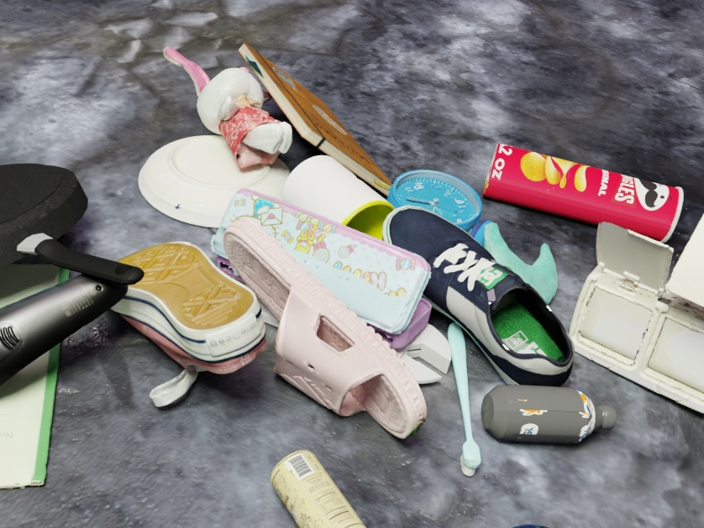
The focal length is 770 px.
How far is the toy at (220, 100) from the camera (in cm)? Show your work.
Opposite edges: (167, 46), (257, 166)
True size parallel to the image plane ≈ 17.4 cm
Size in the image = √((257 − 167)² + (166 − 46)²) = 150 px
Depth = focal length × true size / size in the image = 770 × 17.4 / 150 = 89.3 cm
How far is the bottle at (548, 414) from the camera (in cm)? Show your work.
Opposite edges: (481, 411), (616, 418)
True size parallel to the image plane ≈ 11.4 cm
Size in the image = √((616 − 481)² + (418 − 411)²) = 135 px
Depth = focal length × true size / size in the image = 770 × 11.4 / 135 = 65.0 cm
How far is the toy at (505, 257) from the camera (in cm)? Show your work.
Opposite edges: (483, 225), (557, 289)
True size parallel to the image plane ≈ 10.1 cm
Size in the image = √((557 − 483)² + (289 − 225)²) = 98 px
Depth = focal length × true size / size in the image = 770 × 10.1 / 98 = 79.4 cm
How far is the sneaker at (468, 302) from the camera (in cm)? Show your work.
Opposite edges: (397, 208), (564, 384)
True size parallel to the image plane ≈ 22.4 cm
Size in the image = √((564 − 397)² + (384 − 208)²) = 243 px
Depth = focal length × true size / size in the image = 770 × 22.4 / 243 = 71.0 cm
